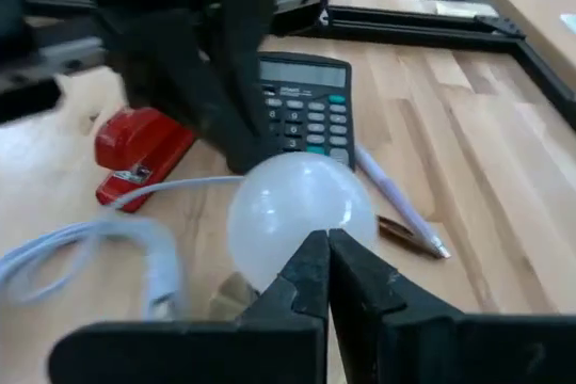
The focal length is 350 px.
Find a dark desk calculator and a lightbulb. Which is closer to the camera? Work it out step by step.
Dark desk calculator: at (305, 101), depth: about 35.5 cm
Lightbulb: at (300, 218), depth: about 12.4 cm
Compare the depths: 12.4 < 35.5
Closer to the camera: lightbulb
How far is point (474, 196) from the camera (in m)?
0.330
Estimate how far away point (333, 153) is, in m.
0.314
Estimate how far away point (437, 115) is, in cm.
41.2
